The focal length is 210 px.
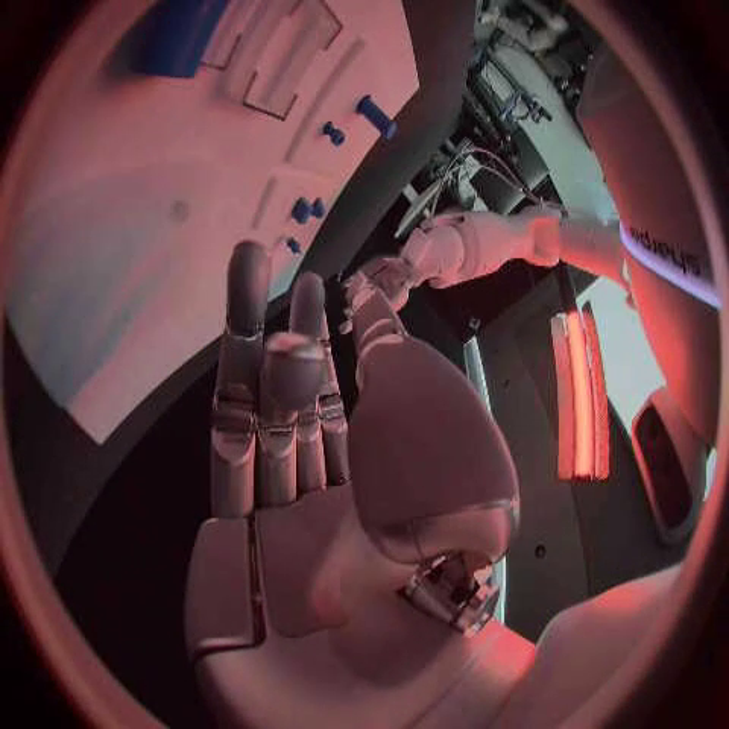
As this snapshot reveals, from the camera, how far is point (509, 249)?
0.354 metres

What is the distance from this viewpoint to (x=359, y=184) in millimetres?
323

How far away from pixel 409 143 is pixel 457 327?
9.053 feet

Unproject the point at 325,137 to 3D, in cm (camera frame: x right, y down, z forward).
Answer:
(-3.4, -18.4, 15.7)

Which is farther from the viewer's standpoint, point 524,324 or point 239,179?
point 524,324

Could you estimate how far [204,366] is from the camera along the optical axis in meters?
0.297

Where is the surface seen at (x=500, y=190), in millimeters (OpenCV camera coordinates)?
(932, -924, 979)

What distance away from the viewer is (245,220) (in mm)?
164

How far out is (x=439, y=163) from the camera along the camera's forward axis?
126.2cm

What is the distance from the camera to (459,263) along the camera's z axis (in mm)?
355

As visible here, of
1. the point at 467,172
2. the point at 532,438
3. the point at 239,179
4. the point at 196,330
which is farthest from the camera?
the point at 532,438

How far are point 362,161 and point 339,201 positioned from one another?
0.237 feet

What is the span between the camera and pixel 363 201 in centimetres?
41.5

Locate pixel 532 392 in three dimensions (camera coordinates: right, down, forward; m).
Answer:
(1.680, 0.220, 1.570)

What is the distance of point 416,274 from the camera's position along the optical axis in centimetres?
35.5

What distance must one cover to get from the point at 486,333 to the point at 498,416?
107.5 cm

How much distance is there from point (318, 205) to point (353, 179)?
10.1cm

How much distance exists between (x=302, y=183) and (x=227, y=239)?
0.328ft

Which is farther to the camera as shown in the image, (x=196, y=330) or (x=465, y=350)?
(x=465, y=350)

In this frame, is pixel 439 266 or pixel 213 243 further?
pixel 439 266

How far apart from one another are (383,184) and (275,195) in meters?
0.358

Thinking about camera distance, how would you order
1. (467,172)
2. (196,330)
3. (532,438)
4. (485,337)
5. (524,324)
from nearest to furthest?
(196,330), (467,172), (532,438), (524,324), (485,337)

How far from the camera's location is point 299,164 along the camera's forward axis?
6.49 inches
